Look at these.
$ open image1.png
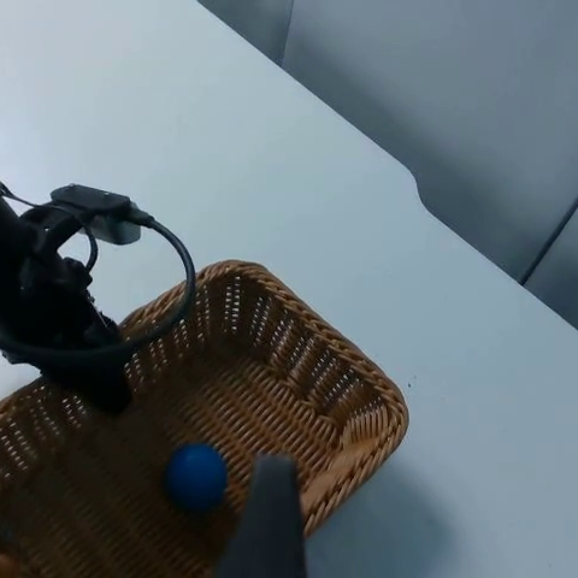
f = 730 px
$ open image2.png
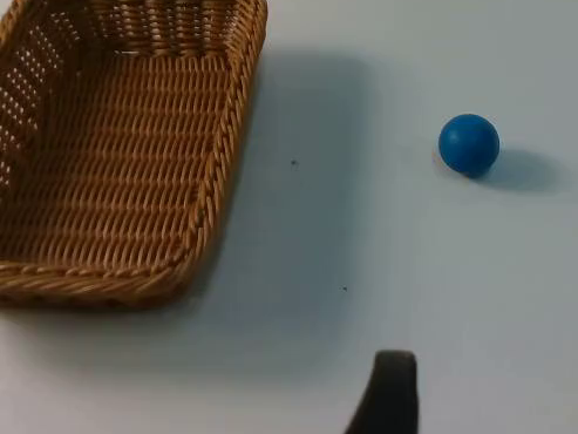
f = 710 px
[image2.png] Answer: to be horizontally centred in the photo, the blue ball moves left.
